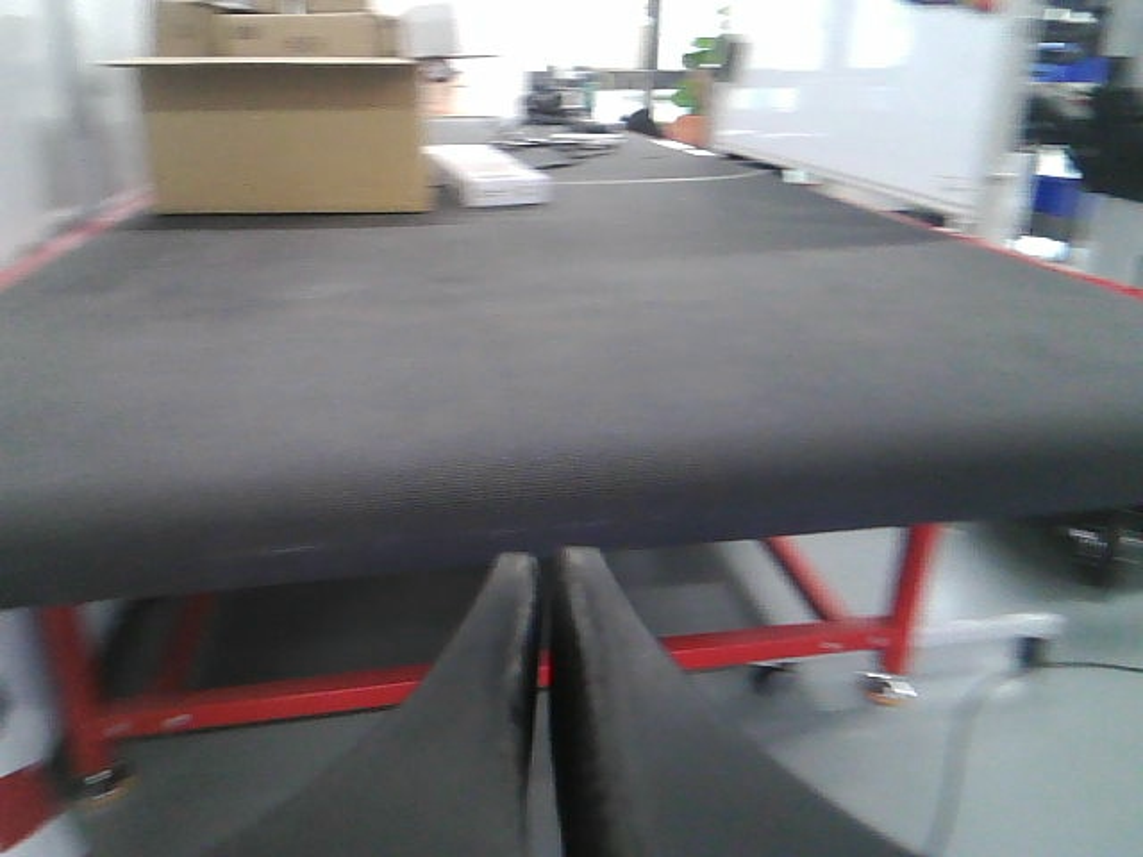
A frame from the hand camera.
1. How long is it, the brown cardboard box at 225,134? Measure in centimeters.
42.3 cm
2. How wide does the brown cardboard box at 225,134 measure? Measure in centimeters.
23.9 cm
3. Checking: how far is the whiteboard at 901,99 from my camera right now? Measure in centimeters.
150.3 cm
